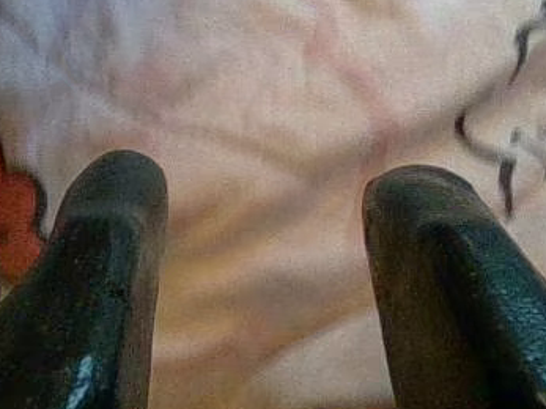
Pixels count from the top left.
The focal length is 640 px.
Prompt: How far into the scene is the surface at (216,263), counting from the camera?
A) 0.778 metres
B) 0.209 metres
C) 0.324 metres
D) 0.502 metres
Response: B) 0.209 metres

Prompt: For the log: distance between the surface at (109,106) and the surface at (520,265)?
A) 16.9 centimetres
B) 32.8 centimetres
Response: A) 16.9 centimetres

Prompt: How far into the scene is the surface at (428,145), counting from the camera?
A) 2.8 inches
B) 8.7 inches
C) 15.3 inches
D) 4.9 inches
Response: B) 8.7 inches

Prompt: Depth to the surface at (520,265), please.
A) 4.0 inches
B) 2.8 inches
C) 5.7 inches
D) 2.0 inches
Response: B) 2.8 inches

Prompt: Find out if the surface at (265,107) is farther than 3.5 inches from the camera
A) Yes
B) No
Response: A) Yes

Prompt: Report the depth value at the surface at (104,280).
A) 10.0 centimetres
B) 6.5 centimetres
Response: B) 6.5 centimetres

